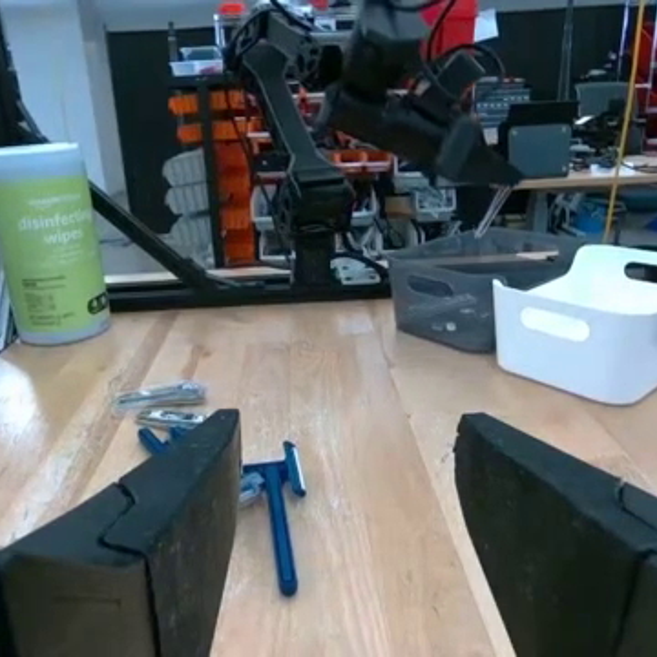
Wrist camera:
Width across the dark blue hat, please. I'd need a view that shows the dark blue hat, and this one doesn't.
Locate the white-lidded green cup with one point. (44, 218)
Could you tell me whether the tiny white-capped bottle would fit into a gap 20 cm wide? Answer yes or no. I can't tell, because I don't see any tiny white-capped bottle.
